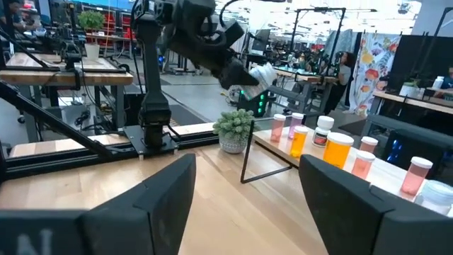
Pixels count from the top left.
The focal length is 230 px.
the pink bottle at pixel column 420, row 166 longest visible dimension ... 6.5 centimeters
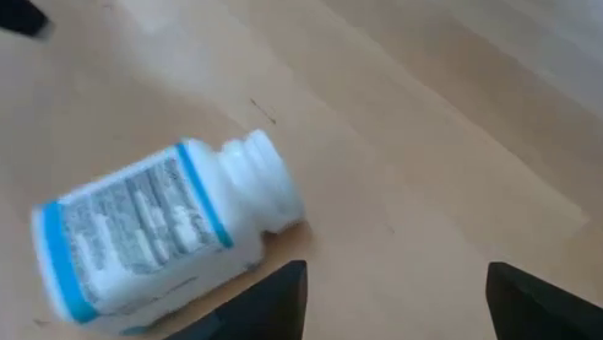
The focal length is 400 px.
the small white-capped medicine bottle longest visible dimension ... 8.3 centimeters
